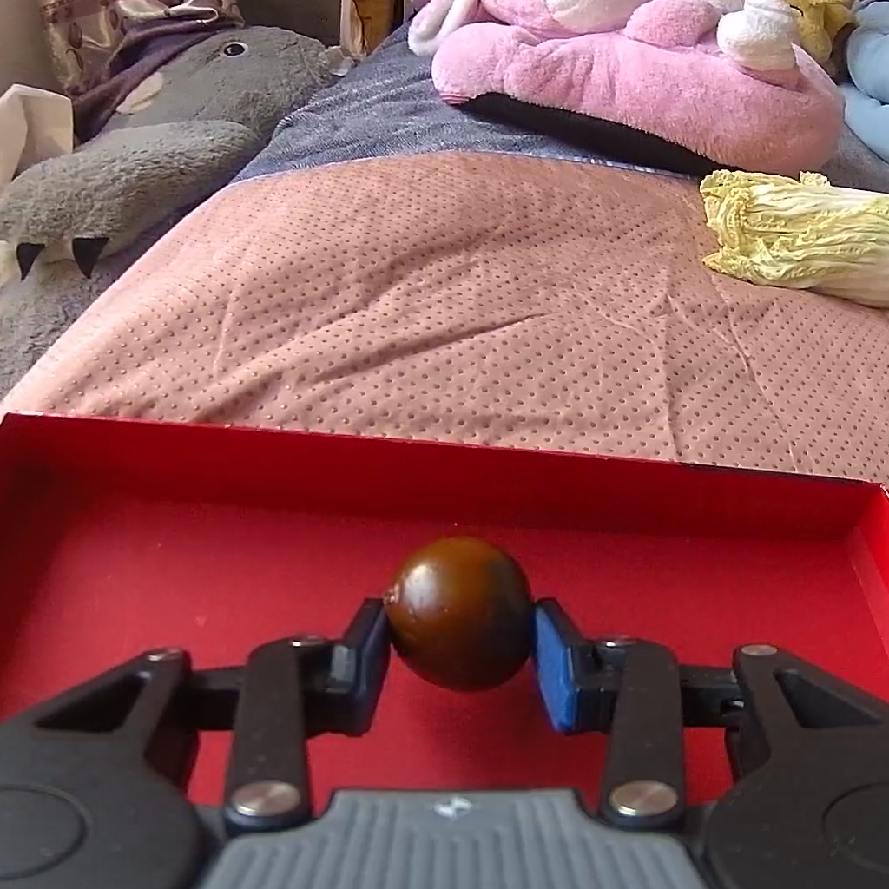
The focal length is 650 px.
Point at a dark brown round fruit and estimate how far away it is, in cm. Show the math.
Position in the image: (457, 611)
Endpoints: (459, 536), (459, 691)
Size in pixels = 691 - 536 = 155 px
Real size: about 3.5 cm
Depth = focal length * real size / size in pixels = 650 * 3.5 / 155 = 14.7 cm
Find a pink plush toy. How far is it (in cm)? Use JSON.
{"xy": [629, 35], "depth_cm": 42.7}
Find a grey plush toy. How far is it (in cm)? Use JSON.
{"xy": [142, 157], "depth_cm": 62.1}
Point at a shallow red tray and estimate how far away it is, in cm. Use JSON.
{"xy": [290, 459], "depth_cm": 20.2}
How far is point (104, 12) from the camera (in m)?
0.947
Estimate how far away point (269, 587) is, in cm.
19.2
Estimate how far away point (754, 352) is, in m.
0.307
